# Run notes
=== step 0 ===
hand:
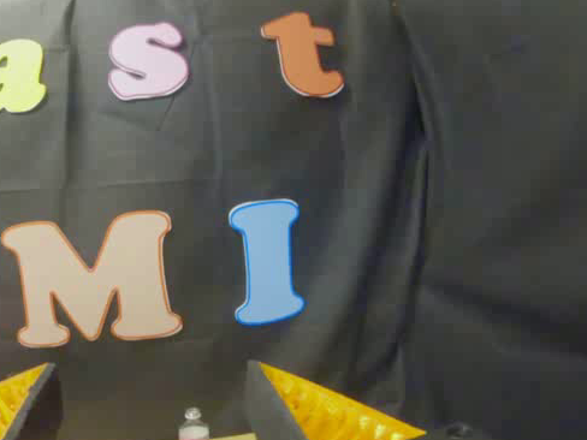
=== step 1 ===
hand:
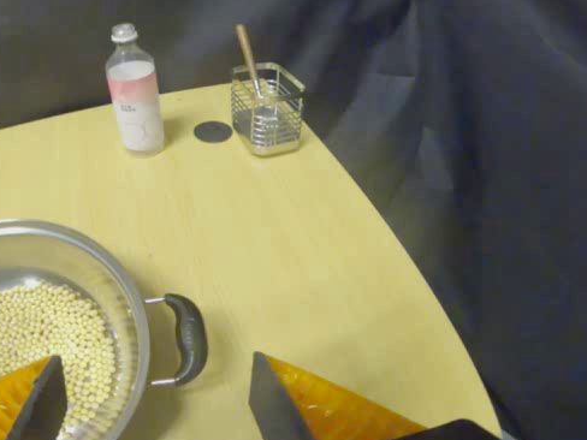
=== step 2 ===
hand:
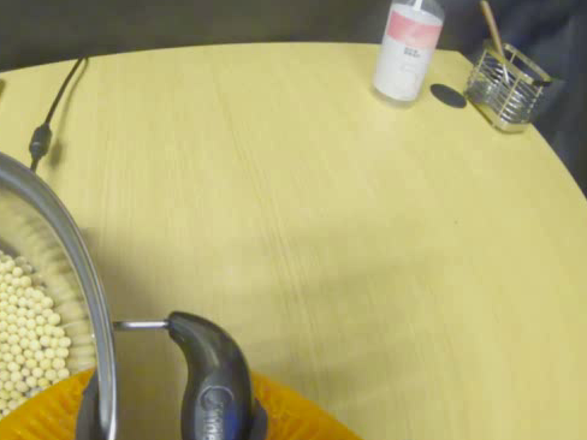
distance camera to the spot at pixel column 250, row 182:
34 centimetres
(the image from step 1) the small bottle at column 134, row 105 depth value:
43 centimetres
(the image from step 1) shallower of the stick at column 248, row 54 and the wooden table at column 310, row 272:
the wooden table
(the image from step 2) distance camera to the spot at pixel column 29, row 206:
13 centimetres
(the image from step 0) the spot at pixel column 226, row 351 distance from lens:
83 centimetres
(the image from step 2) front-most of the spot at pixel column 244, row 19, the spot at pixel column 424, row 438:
the spot at pixel column 424, row 438
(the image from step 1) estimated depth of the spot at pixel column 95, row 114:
55 centimetres
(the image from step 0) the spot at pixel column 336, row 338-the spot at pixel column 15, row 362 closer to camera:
the spot at pixel column 15, row 362
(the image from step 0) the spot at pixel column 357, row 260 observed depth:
93 centimetres
